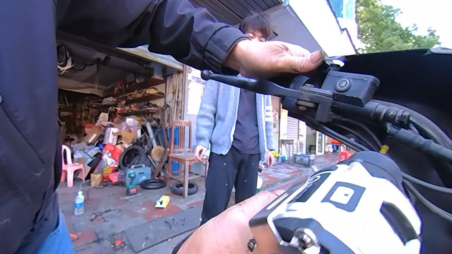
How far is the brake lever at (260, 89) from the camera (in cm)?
28.2
